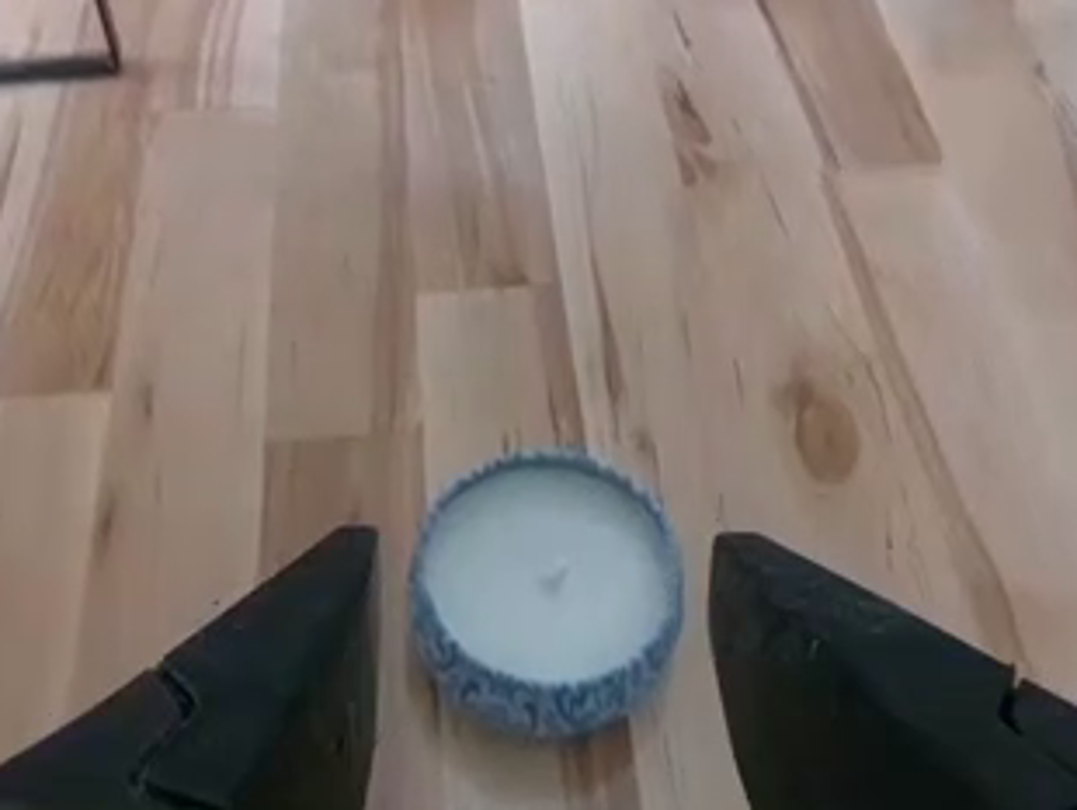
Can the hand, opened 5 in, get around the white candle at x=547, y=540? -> Yes
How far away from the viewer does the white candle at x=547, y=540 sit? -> 10.4 in
